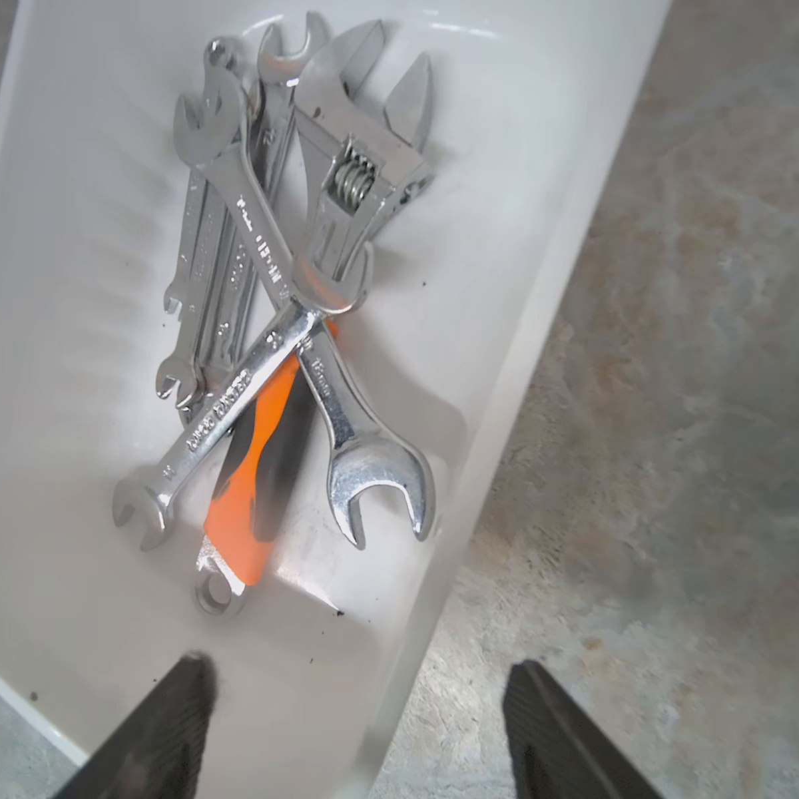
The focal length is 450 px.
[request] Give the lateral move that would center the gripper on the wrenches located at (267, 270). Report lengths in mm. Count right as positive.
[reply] -36
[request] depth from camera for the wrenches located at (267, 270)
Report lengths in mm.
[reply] 167
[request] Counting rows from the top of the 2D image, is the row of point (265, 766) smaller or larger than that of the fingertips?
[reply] larger
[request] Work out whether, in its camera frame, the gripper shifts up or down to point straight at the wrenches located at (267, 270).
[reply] up
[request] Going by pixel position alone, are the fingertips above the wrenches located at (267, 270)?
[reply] no
